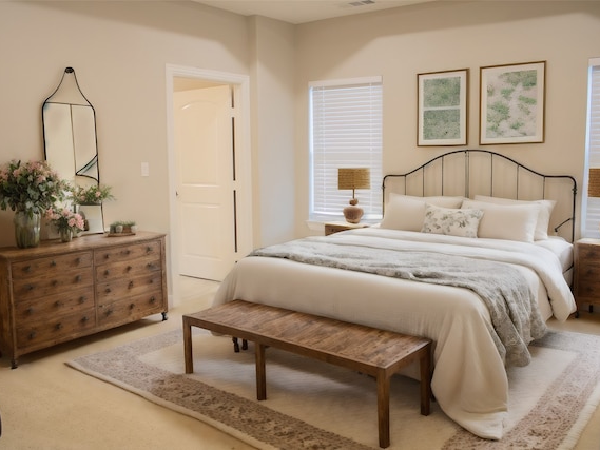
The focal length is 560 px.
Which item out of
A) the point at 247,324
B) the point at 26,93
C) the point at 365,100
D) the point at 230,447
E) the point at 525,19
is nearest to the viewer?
the point at 230,447

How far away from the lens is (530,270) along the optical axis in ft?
11.8

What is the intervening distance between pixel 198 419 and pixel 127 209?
2.29 m

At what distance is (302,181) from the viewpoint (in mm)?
6243

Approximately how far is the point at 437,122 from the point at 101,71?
2.98 meters

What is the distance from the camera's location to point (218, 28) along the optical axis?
17.6 ft

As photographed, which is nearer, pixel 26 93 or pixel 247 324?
pixel 247 324

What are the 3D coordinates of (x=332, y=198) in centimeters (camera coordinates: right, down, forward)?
(35, -29, 613)

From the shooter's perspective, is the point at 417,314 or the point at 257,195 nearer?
the point at 417,314

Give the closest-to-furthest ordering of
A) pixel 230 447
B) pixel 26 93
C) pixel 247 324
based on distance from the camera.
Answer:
pixel 230 447
pixel 247 324
pixel 26 93

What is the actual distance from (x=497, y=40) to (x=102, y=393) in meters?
4.19

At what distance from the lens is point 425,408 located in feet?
9.46

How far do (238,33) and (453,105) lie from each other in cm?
221

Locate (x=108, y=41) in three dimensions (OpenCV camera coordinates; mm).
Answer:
(-1518, -1451, 4444)

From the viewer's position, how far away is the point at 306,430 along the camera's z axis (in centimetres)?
274

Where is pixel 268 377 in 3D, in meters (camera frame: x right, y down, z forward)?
(-0.19, 0.92, 3.39)

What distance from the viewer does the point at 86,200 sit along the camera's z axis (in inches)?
168

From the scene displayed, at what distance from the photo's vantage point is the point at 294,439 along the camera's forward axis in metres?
2.66

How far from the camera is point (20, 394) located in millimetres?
3220

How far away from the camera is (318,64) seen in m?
6.00

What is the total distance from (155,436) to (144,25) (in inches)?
133

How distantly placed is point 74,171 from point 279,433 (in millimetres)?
2630

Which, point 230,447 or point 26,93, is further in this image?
point 26,93
